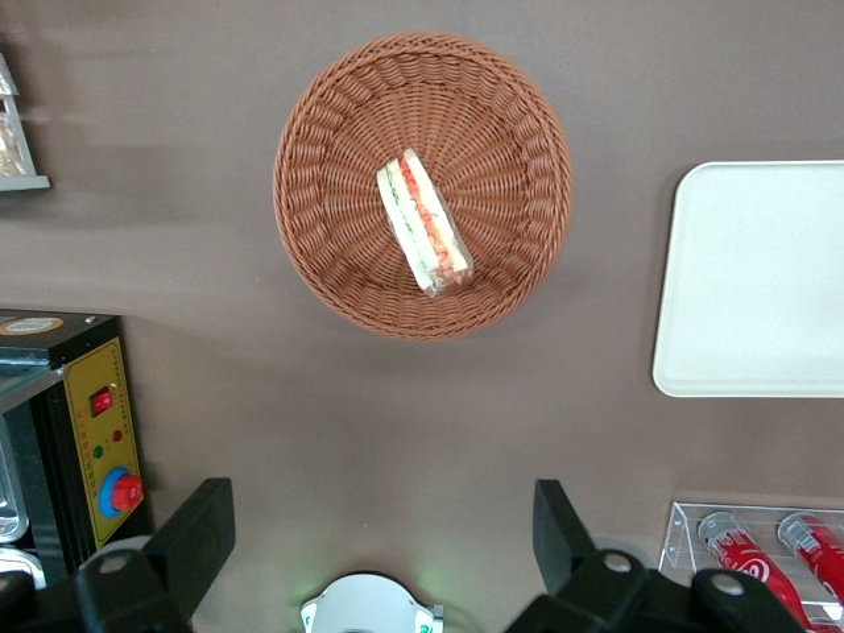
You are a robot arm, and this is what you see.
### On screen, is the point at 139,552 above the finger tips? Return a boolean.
False.

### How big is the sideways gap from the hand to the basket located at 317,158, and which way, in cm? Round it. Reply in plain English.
Relative to the jaws, the side-to-side position of the basket located at 317,158 is 10 cm to the left.

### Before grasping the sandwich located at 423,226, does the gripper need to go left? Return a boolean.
false

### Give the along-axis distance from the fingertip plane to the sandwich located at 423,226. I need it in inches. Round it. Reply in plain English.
Looking down the gripper's axis, the fingertips are behind the sandwich located at 423,226 by 13 in.

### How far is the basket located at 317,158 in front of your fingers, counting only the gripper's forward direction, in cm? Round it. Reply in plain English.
In the pointing direction, the distance still to close between the jaws and the basket located at 317,158 is 40 cm.

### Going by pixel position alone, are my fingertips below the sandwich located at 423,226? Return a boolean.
True.

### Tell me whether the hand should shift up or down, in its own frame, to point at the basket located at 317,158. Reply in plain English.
To aim directly at the basket located at 317,158, the end effector must shift, in its own frame, up.

